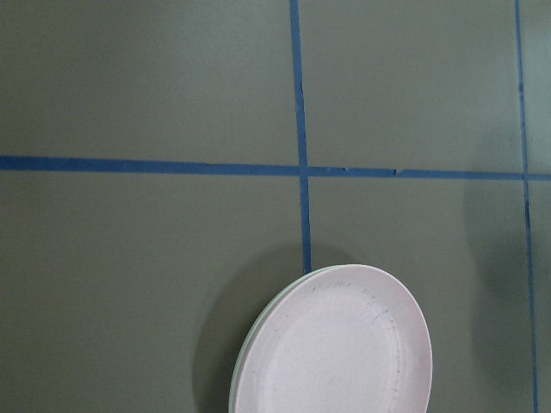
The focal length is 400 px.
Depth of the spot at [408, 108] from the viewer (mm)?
About 475 mm
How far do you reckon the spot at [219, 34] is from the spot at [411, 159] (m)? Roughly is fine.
About 0.26 m
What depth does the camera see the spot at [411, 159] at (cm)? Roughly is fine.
About 47 cm
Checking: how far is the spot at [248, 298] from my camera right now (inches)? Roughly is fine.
About 14 in
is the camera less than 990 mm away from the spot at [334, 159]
Yep
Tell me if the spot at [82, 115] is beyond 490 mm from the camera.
Nope
